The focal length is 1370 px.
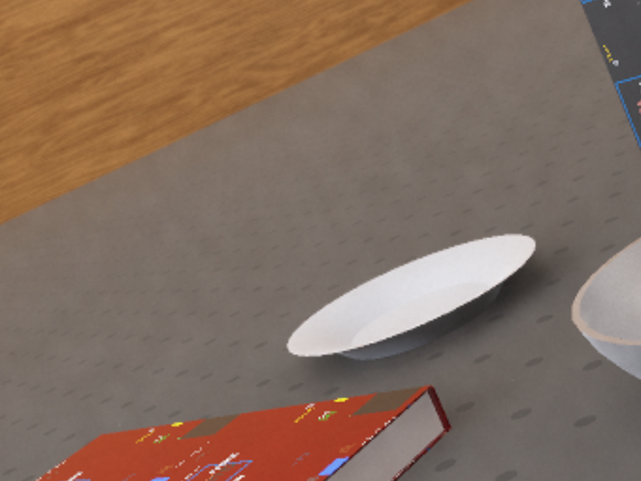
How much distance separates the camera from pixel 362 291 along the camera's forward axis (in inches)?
31.88

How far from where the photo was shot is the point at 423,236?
0.967 metres

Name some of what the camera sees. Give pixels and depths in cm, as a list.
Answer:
- plate [413,300]: 78.7 cm

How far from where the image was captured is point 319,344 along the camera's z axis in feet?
2.463

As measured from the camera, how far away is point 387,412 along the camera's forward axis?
560 millimetres

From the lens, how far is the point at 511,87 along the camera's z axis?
153.7cm

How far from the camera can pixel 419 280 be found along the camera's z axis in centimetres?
80.1

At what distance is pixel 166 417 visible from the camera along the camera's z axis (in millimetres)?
791

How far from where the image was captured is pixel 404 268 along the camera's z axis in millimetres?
816
